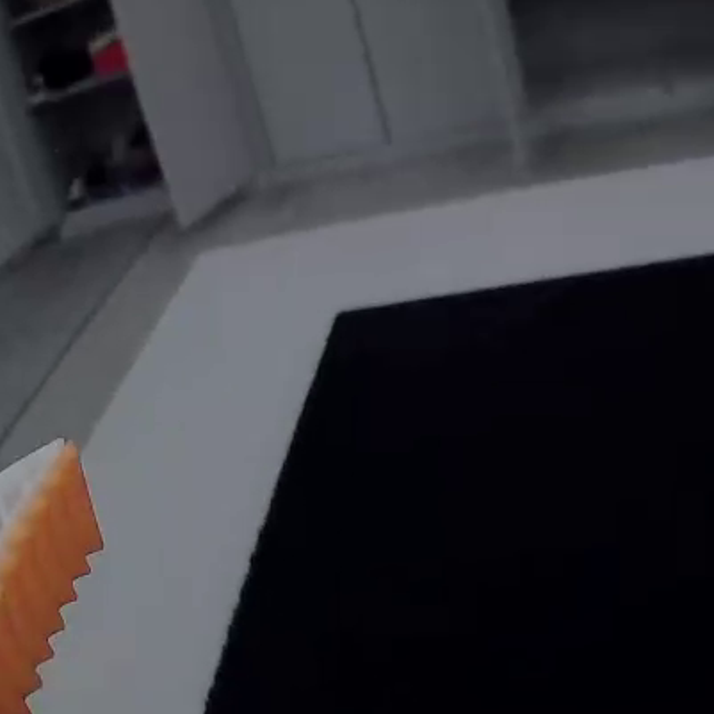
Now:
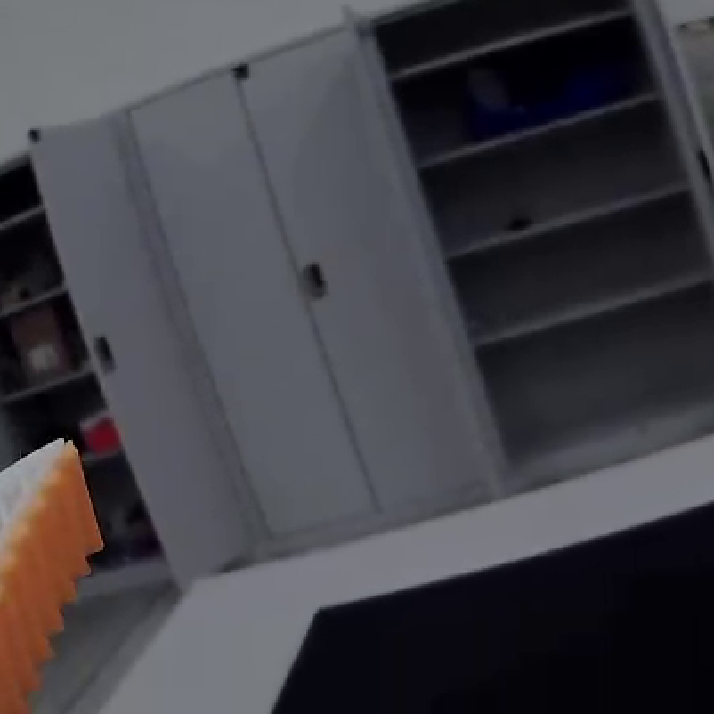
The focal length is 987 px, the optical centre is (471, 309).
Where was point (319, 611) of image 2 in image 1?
[336, 308]
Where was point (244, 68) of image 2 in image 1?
out of view
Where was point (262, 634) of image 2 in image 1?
[269, 330]
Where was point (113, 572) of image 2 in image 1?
[110, 203]
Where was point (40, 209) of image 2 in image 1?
out of view
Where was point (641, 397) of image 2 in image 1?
[670, 53]
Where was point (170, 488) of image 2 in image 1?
[175, 109]
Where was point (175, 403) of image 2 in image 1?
[188, 22]
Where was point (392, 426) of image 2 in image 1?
[412, 52]
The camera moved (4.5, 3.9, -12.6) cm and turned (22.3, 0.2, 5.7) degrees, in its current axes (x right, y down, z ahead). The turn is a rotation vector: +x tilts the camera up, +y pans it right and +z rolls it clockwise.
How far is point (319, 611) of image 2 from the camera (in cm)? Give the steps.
Match in image 1: (336, 308)
Lens distortion: too large to triangulate
Depth by eye ≈ 91.5 cm
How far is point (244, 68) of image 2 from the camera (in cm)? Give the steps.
Match in image 1: out of view, so can't triangulate
Depth by eye ≈ 348.8 cm
